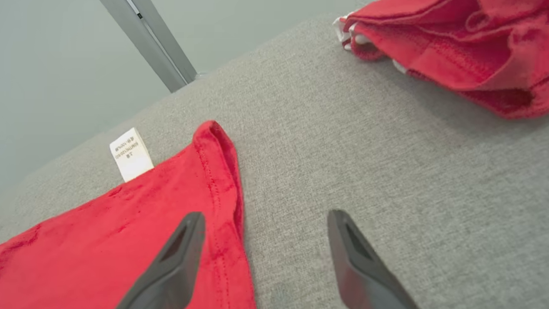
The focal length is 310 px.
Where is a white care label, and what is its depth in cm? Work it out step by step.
Position in the image: (127, 148)
Endpoints: (116, 161), (145, 147)
Apparent span = √((145 − 116)² + (161 − 147)²) = 32 px
Physical span ≈ 2.4 cm
Depth = focal length × physical span / apparent span = 310 × 2.4 / 32 = 23.2 cm
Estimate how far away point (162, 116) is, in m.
0.310
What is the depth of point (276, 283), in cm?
14.2
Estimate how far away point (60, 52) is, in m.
0.590
